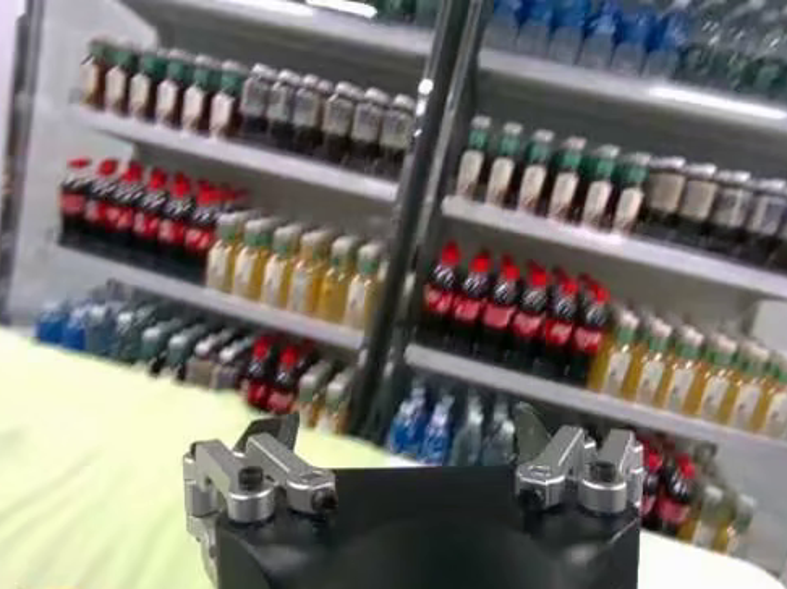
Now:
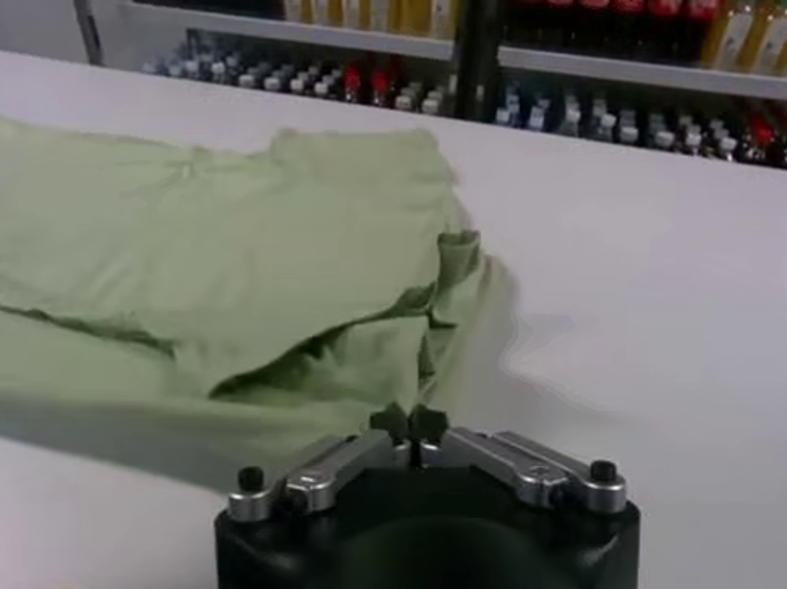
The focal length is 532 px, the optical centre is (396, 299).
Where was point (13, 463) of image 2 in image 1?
out of view
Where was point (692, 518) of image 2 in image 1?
out of view
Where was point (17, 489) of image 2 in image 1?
out of view
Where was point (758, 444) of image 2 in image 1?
out of view
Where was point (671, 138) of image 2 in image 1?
hidden
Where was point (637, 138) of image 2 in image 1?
hidden
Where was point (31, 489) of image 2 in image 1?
out of view
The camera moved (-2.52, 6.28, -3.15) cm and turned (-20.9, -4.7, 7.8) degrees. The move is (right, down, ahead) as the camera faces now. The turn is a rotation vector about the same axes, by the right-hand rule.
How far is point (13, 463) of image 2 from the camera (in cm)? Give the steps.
Same point in image 1: out of view, so can't triangulate
Depth ≈ 27.0 cm
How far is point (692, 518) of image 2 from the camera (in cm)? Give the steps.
Same point in image 1: out of view, so can't triangulate
Depth ≈ 26.7 cm
